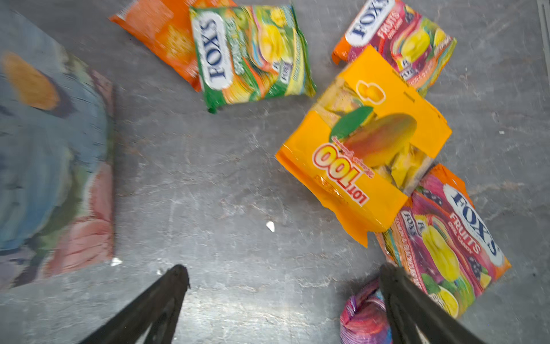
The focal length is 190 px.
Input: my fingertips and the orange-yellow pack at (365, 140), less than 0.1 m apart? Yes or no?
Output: No
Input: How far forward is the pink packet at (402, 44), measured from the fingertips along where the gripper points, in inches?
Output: 9.3 in
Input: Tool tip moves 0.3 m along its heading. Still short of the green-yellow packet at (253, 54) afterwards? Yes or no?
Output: No
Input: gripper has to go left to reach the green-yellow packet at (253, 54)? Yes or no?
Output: Yes
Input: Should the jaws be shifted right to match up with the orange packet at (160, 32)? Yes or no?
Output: No
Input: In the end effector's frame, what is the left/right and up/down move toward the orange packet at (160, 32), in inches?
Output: 6.0 in left / 4.6 in up
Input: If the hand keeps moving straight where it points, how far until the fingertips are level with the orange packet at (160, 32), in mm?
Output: 235 mm
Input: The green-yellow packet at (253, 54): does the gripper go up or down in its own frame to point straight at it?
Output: Up
